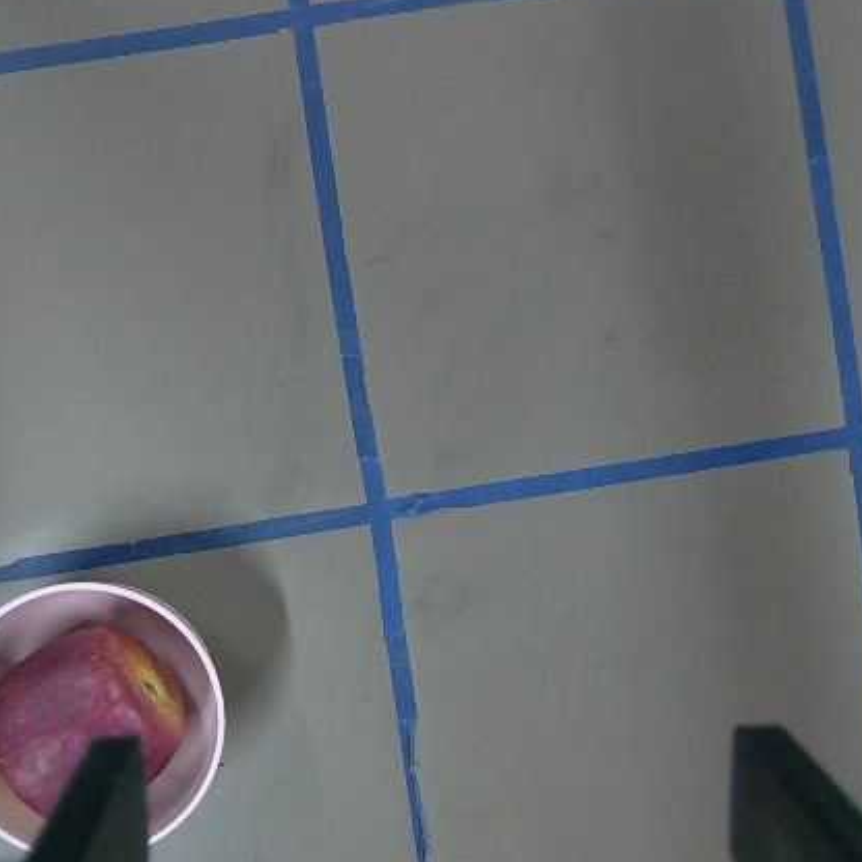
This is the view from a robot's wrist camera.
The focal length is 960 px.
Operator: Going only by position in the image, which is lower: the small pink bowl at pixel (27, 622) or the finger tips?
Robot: The finger tips.
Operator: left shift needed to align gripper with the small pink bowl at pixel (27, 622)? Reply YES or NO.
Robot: YES.
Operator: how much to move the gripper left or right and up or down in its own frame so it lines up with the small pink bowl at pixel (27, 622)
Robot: 17 centimetres left, 7 centimetres down.
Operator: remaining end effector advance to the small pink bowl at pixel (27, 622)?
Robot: 28 centimetres.
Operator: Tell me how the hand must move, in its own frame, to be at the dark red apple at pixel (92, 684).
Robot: 13 centimetres left, 9 centimetres down, 25 centimetres forward.
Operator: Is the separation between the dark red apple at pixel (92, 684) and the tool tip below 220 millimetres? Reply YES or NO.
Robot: NO.
